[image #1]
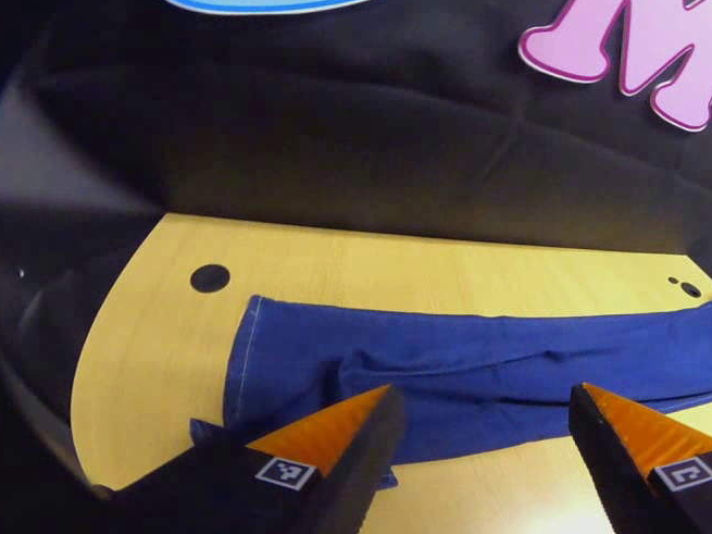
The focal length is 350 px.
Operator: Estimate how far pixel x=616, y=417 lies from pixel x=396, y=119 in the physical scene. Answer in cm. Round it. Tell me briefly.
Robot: Close to 35 cm.
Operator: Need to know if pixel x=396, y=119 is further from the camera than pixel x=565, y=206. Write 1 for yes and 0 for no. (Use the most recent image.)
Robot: 0
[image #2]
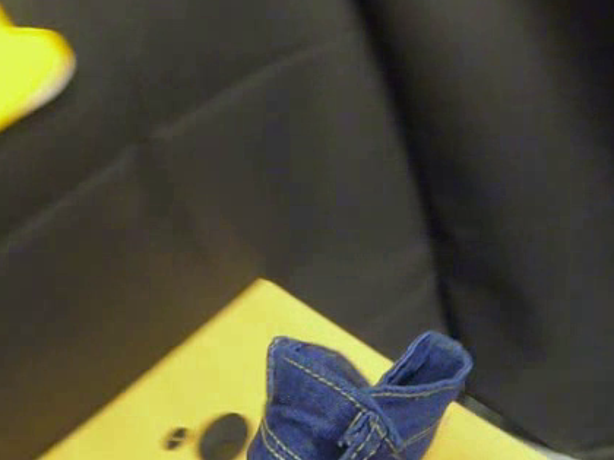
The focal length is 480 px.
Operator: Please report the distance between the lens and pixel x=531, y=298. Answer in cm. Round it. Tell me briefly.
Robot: Estimated at 56 cm.
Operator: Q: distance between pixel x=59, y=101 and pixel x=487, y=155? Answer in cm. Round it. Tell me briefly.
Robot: Roughly 42 cm in a straight line.
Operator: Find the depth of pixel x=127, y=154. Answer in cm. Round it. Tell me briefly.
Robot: Its depth is about 37 cm.
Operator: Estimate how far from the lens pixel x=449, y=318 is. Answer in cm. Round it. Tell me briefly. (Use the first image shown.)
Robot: Roughly 39 cm from the viewpoint.
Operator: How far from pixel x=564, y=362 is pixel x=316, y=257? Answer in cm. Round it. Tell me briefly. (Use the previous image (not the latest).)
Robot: The distance is about 34 cm.
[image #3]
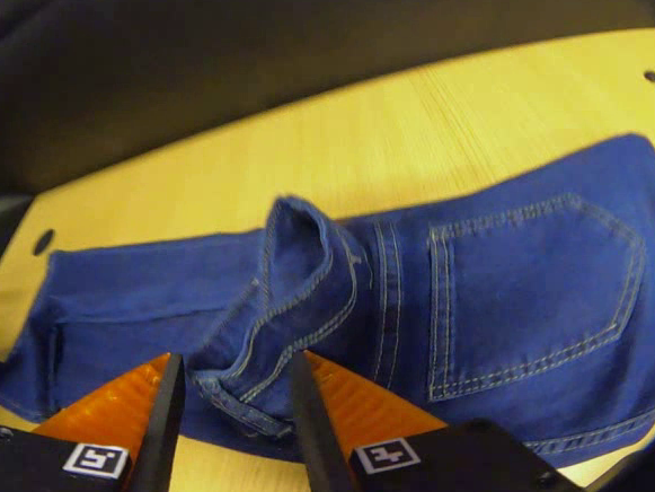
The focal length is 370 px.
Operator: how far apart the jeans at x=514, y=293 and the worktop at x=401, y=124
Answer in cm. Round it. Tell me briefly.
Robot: The distance is about 20 cm.
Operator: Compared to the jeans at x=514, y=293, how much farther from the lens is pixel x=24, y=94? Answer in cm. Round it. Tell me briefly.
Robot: Estimated 7 cm.
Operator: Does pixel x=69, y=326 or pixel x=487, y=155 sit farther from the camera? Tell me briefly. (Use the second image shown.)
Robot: I think pixel x=487, y=155.
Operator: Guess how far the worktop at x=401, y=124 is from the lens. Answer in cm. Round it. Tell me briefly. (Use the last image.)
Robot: Approximately 30 cm.
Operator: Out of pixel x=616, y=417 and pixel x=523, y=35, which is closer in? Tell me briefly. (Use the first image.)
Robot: I'd say pixel x=616, y=417.
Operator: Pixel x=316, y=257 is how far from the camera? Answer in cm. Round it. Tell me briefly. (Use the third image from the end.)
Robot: It's 47 cm away.
